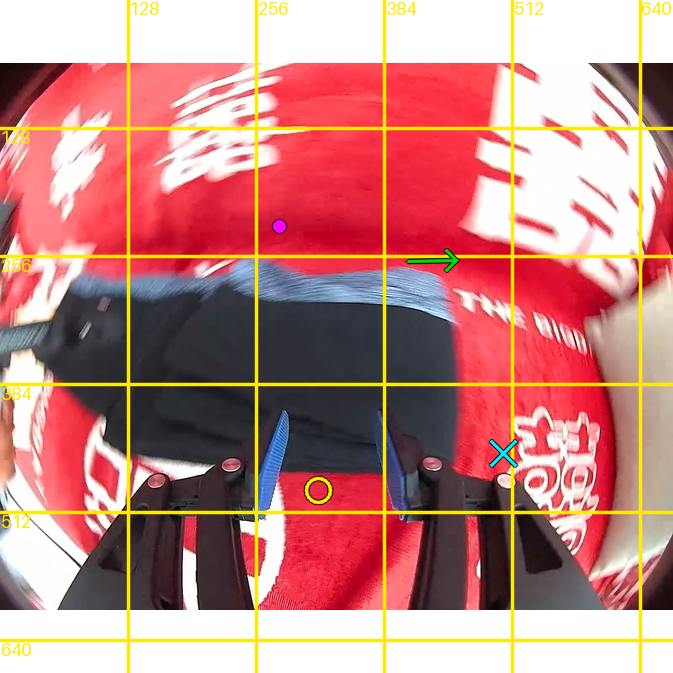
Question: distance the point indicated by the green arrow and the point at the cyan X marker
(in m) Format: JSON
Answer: {"value_m": 0.237}

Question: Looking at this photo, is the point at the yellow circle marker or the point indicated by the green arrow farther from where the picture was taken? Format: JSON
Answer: {"value": "point indicated by the green arrow"}

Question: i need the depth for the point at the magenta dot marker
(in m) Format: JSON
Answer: {"value_m": 0.303}

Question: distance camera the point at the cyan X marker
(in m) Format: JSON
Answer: {"value_m": 0.197}

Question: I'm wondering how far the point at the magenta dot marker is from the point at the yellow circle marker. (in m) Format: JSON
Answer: {"value_m": 0.301}

